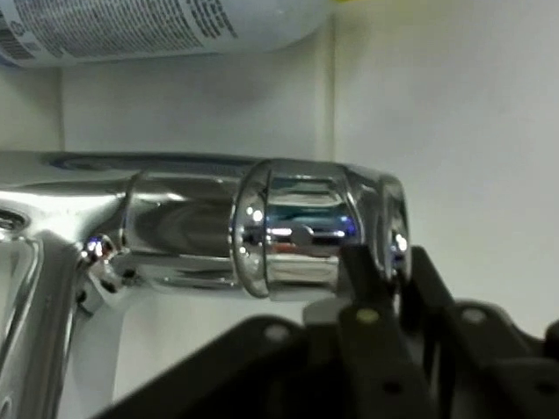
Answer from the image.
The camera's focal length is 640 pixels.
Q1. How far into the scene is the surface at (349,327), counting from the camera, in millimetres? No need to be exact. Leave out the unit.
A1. 123

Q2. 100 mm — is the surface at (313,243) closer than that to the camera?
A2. No.

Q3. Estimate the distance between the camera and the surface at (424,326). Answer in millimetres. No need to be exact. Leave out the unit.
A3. 139

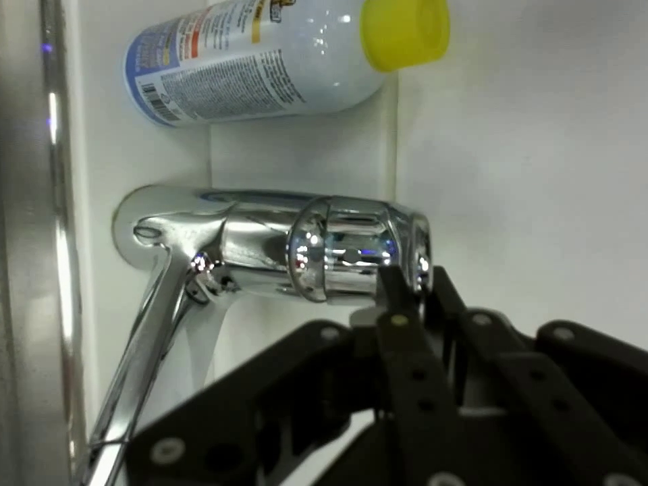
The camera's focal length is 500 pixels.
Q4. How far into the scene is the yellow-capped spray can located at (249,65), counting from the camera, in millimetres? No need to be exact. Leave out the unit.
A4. 251

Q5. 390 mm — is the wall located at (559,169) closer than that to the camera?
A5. Yes.

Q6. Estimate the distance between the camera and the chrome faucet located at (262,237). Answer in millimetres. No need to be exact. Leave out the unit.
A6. 252

